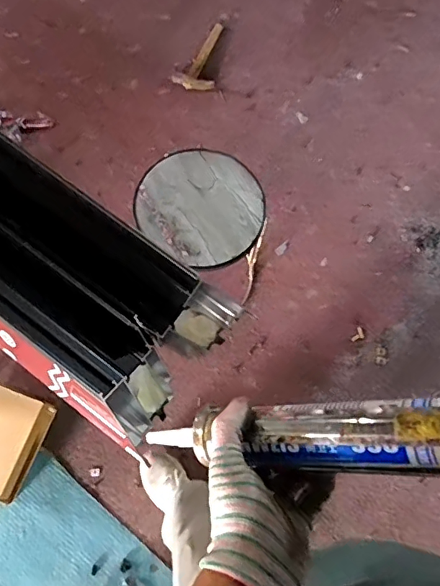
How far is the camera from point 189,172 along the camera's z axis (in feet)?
3.77

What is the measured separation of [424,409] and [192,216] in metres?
0.84

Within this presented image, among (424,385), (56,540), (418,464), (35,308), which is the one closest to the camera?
(418,464)

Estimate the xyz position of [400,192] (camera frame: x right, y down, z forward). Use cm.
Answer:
(61.1, -33.9, 174.4)

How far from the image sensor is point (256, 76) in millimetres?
1833

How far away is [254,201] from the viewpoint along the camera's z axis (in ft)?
3.72

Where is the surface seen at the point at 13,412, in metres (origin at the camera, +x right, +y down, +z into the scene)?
(-0.572, 0.331, 1.339)

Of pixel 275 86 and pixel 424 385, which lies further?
pixel 275 86

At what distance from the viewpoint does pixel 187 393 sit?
4.757 ft

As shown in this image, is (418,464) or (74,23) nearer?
(418,464)

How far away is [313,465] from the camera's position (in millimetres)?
377

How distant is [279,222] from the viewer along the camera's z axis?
1629 mm

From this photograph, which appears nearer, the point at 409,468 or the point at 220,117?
the point at 409,468

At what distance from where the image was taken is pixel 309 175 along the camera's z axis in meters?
1.70

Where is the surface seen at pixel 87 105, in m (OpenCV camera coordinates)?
(-0.477, -0.673, 1.800)

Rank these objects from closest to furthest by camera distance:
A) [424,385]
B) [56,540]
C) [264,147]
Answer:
1. [56,540]
2. [424,385]
3. [264,147]

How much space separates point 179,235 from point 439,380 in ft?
3.04

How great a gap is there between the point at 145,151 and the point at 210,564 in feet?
4.96

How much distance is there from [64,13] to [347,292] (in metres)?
1.44

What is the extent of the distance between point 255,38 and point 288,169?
564 millimetres

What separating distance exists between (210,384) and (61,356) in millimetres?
1024

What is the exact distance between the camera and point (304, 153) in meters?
1.74

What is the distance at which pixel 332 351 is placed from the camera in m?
1.52
